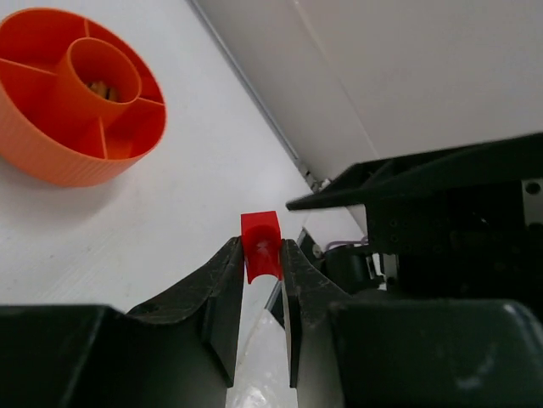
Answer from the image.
Measured from the camera, the closer of point (20, 70) and point (497, 287) is point (497, 287).
Subtracting the depth of point (327, 297) from that of point (64, 284) gives 23.4 cm.
From the viewpoint, point (448, 50) is farther than point (48, 133) by approximately 26.9 cm.
